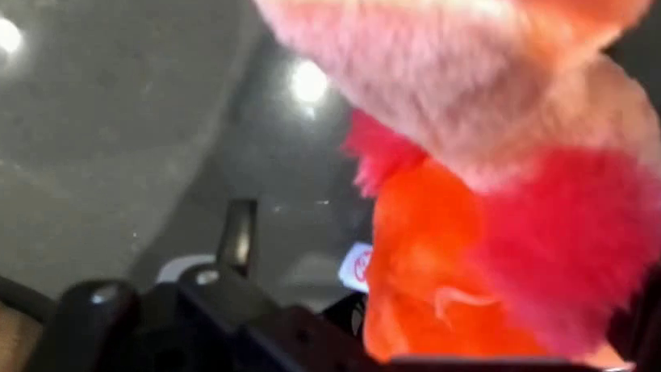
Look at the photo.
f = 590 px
**the surface at (646, 22) or the surface at (261, 114) nearer to camera**
the surface at (646, 22)

**From the camera, how far is the surface at (58, 58) in cm? Round it. Say it as you would aloud.**
twenty centimetres

**Could you check if the surface at (274, 63) is closer to the camera than 15 centimetres?**
nope

**please estimate depth for the surface at (53, 119)
(Unit: cm) Round it. Say it as you would aloud.**
twenty-two centimetres

